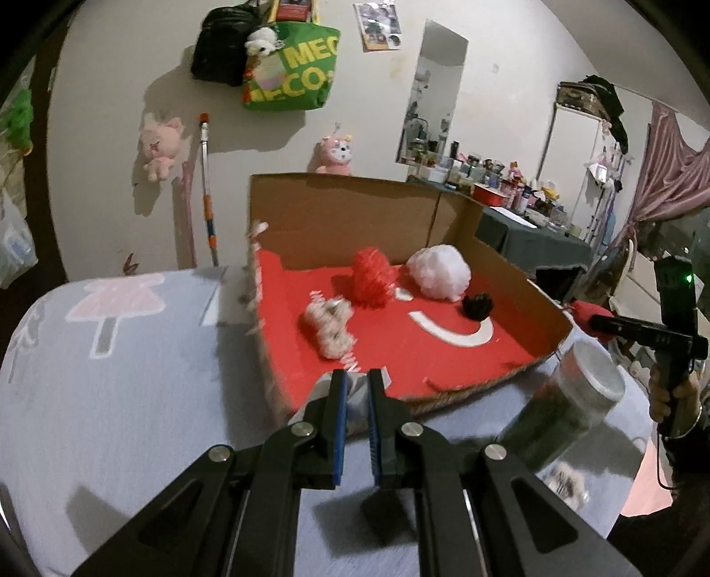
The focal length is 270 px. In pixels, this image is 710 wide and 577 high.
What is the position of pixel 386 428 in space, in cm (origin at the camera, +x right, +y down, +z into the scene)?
(1.0, 3.8, 8.0)

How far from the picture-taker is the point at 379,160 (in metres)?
1.181

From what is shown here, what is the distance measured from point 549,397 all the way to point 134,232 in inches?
55.39

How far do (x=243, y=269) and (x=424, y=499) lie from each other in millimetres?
367

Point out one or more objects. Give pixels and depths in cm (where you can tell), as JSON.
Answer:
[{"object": "glass jar", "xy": [568, 409]}, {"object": "white mesh puff", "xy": [439, 273]}, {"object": "red mesh puff", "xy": [371, 282]}, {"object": "bed cover", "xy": [111, 400]}, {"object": "cardboard box", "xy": [466, 351], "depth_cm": 30.0}, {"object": "small black pompom", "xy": [478, 306], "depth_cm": 35.0}]

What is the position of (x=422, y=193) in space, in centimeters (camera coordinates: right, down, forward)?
(10.0, -17.2, 37.8)

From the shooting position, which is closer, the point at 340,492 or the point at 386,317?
the point at 340,492

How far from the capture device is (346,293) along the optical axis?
352 millimetres

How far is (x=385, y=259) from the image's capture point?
336 millimetres

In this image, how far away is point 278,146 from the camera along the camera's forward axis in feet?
3.181

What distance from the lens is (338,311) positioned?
272 mm

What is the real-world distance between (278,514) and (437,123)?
1.554 m

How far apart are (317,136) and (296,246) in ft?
3.037

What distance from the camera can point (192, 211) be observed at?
3.198 ft

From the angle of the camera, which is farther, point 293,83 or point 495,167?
point 495,167

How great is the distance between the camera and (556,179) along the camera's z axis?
57.20 inches

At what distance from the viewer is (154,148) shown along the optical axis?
2.190 feet

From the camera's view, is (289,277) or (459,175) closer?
(289,277)
